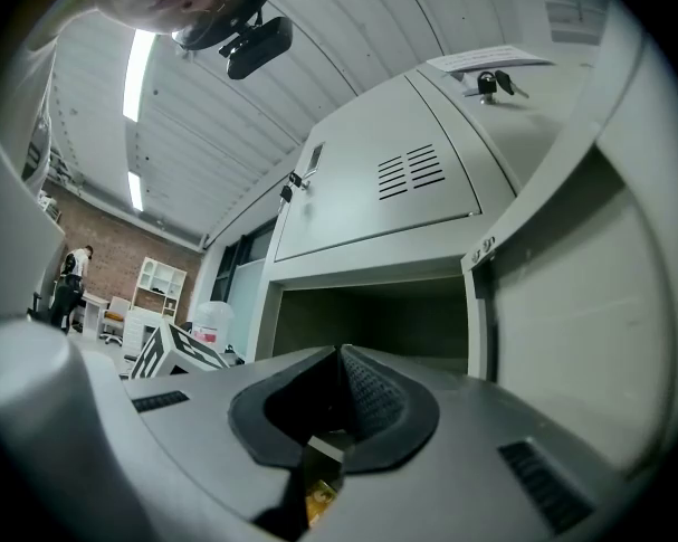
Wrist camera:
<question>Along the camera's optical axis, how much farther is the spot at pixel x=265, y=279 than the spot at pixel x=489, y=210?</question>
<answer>About 15.9 cm.</answer>
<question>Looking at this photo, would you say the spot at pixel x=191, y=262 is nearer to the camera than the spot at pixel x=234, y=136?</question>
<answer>No.</answer>
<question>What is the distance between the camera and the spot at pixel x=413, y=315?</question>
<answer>About 48.5 cm.</answer>
